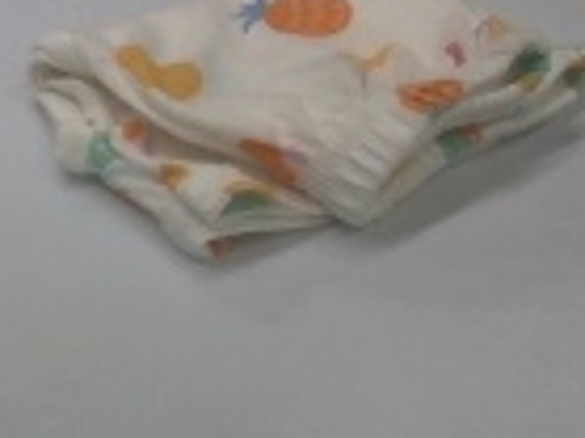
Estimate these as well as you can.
<question>How far is point (351, 77) away from the cloth @ (305, 98)?</question>
<answer>Approximately 15 mm.</answer>
<question>Order point (82, 381) and point (119, 69) by distance to the camera: which is closest?</question>
<answer>Point (82, 381).</answer>
<question>Which one is more in the foreground, point (39, 419) or point (351, 77)?</question>
<answer>Point (39, 419).</answer>
